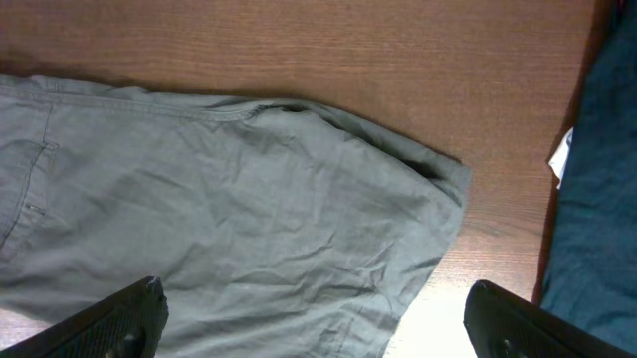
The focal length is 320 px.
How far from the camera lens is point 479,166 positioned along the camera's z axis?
1.172 feet

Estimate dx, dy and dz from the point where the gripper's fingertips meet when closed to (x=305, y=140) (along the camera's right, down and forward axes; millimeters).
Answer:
(-11, -75, 260)

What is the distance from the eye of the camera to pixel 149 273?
1.170 feet

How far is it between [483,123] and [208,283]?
0.352 metres

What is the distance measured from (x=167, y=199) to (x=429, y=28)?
13.60 inches

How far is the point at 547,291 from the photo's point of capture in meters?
0.355

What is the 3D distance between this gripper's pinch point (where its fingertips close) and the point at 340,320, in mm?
294

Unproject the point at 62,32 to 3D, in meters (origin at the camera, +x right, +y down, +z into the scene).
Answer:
(-0.280, -0.161, 0.354)

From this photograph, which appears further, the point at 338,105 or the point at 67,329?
the point at 338,105

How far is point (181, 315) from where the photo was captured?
0.356 metres

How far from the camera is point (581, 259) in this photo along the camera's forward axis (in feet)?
1.153

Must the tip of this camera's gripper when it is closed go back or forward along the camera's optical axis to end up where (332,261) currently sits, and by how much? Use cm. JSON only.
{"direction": "forward", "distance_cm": 26.3}

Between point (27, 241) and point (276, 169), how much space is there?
0.947ft

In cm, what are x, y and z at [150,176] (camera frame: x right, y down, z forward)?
(-18.2, -0.1, 35.5)

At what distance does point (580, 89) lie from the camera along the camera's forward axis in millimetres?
356

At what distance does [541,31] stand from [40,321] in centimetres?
64.5

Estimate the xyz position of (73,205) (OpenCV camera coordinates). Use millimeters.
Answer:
(-270, 31, 356)

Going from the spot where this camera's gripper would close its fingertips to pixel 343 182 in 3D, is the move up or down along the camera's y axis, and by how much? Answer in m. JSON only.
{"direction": "up", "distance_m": 0.030}

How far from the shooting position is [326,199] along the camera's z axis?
0.357 m

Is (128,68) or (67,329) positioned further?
(128,68)

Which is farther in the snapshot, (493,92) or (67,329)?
(493,92)

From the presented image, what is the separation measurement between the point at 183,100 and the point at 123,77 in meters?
0.073

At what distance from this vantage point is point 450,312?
1.182ft

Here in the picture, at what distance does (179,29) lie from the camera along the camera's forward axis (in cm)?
35.4

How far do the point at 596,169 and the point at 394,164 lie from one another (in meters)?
0.215
